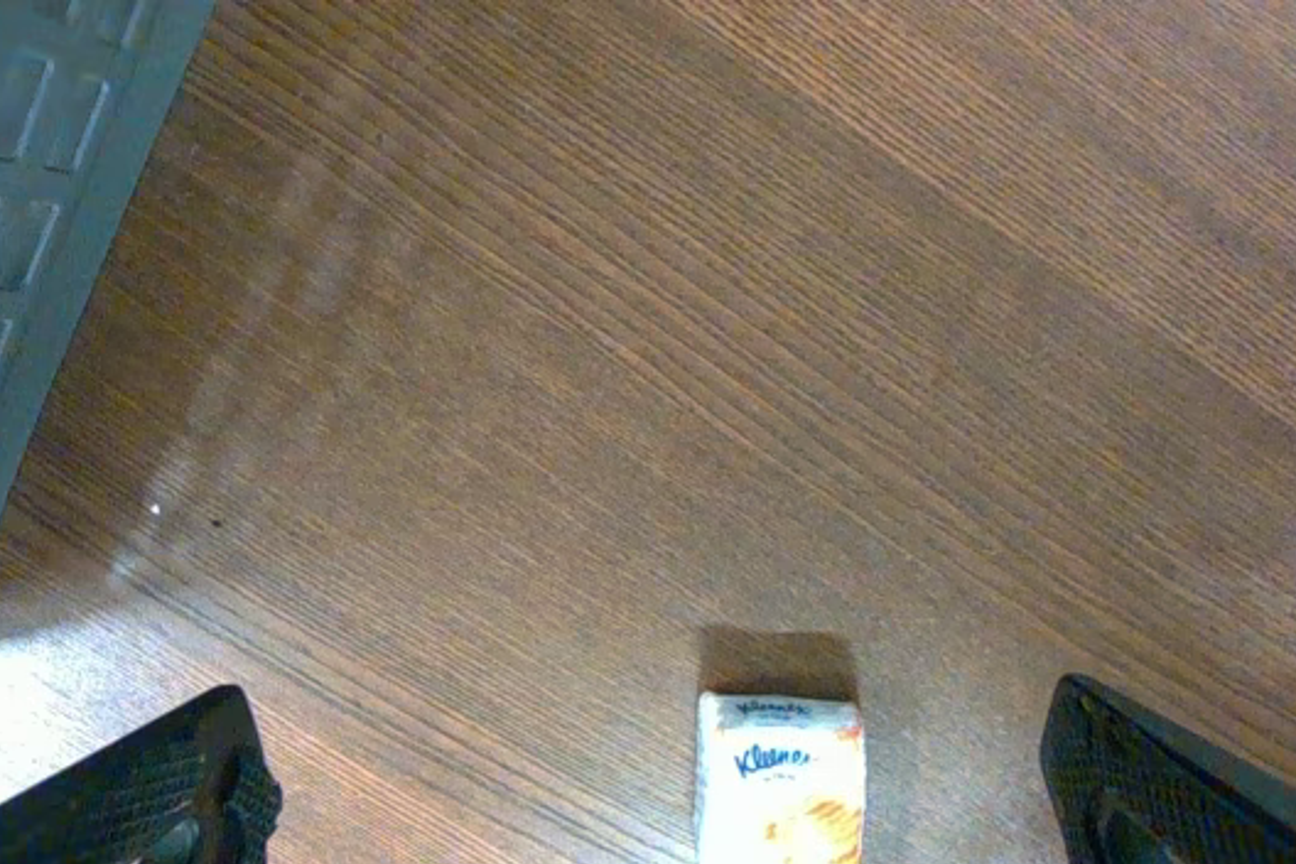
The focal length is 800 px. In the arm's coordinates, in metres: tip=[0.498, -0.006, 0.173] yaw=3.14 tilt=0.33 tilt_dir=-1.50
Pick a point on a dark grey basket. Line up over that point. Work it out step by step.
Dark grey basket: at (25, 84)
Spot straight below the gripper: (667, 477)
Gap right in the image: about -0.159 m
Gap up in the image: about 0.109 m
Image right, in the arm's axes = (cos(yaw), sin(yaw)) = (cos(3.14), sin(3.14)) = (-1.000, 0.002)
Image up, in the arm's axes = (-sin(yaw), cos(yaw)) = (-0.002, -1.000)
Move = gap right * image right + gap up * image up = -0.159 * (-1.000, 0.002) + 0.109 * (-0.002, -1.000) = (0.159, -0.109) m
New position = tip + move = (0.498, -0.006) + (0.159, -0.109) = (0.657, -0.115) m
Length of the move = sqrt(0.159^2 + (-0.109)^2) = 0.193 m
Lined up to begin with (within 0.02 m)? 0.193 >= 0.02, so no
